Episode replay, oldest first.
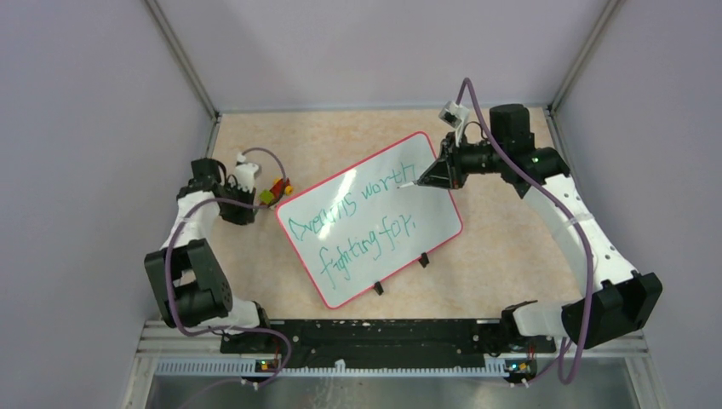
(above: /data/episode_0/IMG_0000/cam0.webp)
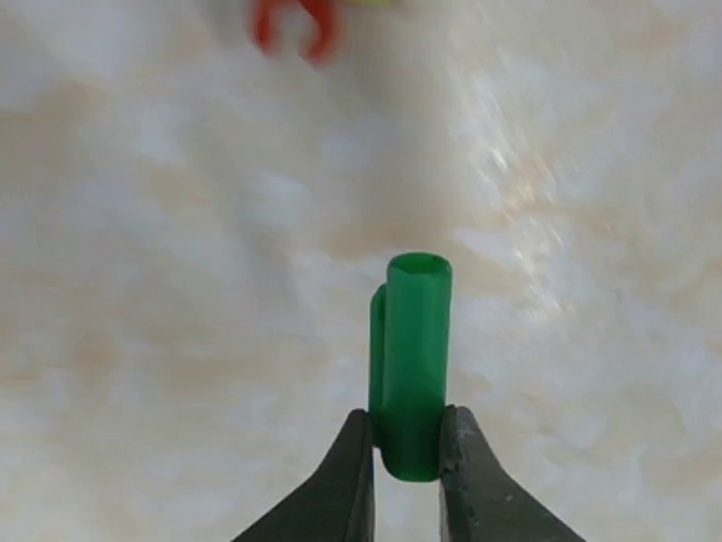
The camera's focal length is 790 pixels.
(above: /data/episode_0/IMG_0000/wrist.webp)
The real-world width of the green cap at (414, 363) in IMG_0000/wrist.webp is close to 1.4 cm.
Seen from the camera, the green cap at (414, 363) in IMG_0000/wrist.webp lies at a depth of 13.7 cm.
